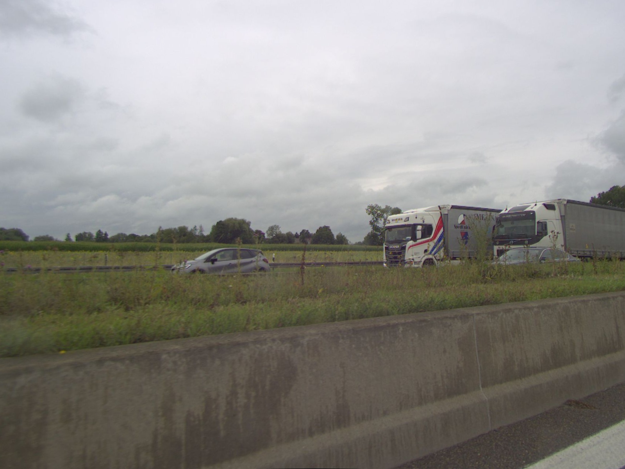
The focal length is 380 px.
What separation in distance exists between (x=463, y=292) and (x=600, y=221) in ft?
80.3

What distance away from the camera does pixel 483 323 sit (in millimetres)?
3262

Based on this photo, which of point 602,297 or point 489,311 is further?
point 602,297

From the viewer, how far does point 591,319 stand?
4149mm

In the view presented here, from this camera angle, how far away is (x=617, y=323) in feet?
14.4

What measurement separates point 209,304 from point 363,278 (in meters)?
2.38

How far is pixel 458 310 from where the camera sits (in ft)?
10.0

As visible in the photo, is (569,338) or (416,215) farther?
(416,215)

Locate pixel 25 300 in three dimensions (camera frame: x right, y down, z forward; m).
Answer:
(-2.36, 0.52, 3.19)

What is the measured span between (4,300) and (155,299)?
1.22m

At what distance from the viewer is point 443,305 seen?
3452 mm

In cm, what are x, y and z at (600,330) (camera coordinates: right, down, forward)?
(319, 102, 421)

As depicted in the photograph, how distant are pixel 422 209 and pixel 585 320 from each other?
59.8ft

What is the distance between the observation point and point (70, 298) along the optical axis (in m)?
3.66

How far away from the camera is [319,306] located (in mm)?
3254

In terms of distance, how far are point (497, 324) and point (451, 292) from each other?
0.80 metres

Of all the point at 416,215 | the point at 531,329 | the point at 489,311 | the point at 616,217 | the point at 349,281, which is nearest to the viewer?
the point at 489,311

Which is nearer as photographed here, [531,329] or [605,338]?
[531,329]

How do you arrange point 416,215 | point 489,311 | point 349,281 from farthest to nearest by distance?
1. point 416,215
2. point 349,281
3. point 489,311

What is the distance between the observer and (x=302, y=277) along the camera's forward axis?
5.35 metres

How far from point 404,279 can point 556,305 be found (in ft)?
6.26

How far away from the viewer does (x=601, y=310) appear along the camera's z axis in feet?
14.1

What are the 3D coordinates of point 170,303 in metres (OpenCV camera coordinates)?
(-1.35, 0.63, 3.67)
